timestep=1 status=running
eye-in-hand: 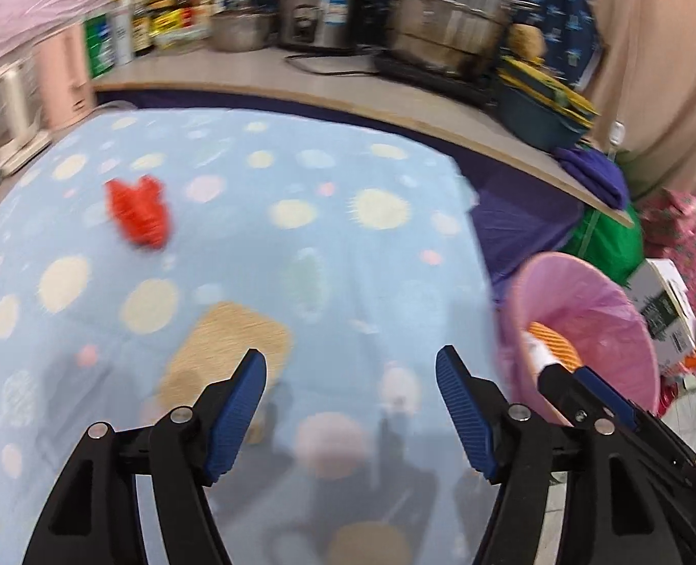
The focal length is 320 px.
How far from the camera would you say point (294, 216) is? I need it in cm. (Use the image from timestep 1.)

30.3 centimetres

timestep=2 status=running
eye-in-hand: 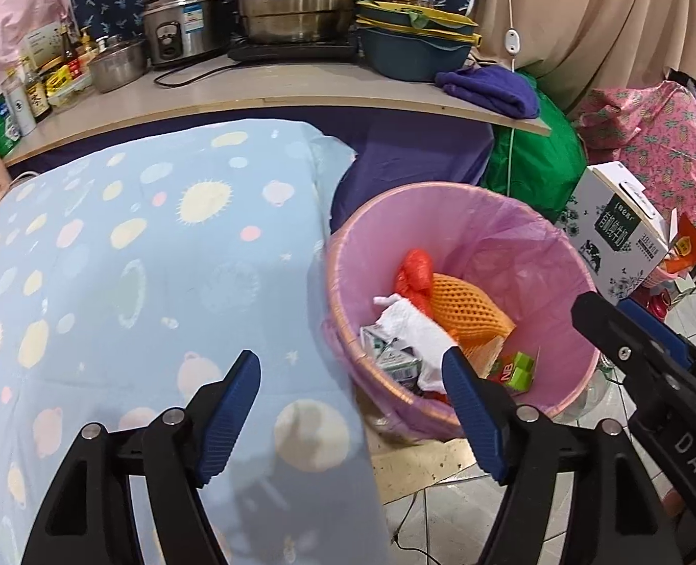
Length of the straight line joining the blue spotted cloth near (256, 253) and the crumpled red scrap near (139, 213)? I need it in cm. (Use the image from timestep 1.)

11.5 centimetres

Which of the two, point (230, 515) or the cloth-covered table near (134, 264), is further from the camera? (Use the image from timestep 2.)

The cloth-covered table near (134, 264)

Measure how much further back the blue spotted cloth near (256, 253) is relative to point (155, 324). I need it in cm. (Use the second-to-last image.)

6.0 centimetres

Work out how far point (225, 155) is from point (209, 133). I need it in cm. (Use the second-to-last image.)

7.5 centimetres

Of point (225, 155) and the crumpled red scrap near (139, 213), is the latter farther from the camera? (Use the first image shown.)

No

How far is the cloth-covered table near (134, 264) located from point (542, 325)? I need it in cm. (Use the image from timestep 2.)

42.0 centimetres

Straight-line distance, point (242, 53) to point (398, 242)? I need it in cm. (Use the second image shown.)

55.4 centimetres

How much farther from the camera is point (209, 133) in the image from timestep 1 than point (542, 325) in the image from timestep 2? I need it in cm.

8.9 centimetres

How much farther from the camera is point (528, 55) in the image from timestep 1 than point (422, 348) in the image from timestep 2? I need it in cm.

29.1 centimetres

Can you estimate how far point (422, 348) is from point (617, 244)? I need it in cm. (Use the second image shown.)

61.3 centimetres

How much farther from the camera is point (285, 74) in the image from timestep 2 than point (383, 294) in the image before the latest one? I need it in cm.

21.7 centimetres

